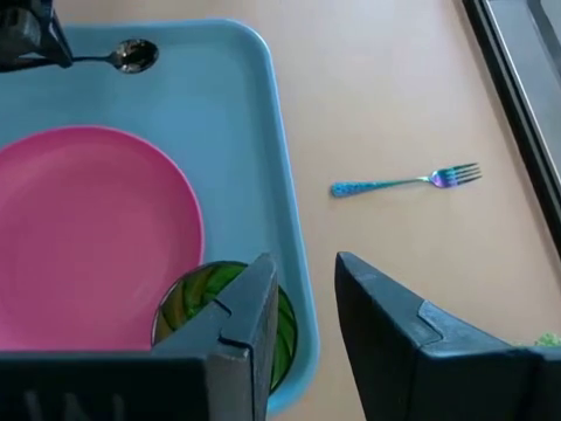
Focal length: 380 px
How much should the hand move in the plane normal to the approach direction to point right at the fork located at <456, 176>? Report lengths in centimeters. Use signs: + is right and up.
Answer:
[20.9, -6.8]
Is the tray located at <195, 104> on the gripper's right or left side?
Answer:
left
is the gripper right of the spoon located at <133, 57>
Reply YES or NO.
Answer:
YES.
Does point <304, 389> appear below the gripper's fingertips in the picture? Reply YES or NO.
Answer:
YES.
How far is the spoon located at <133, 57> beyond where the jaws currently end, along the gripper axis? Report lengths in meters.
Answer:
0.395
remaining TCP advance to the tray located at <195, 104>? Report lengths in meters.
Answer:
0.374
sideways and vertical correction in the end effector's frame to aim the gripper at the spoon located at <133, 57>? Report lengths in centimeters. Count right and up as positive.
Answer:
[-18.4, 6.8]
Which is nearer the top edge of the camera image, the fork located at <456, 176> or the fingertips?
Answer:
The fork located at <456, 176>.
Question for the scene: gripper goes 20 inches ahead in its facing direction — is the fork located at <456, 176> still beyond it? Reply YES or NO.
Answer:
NO.
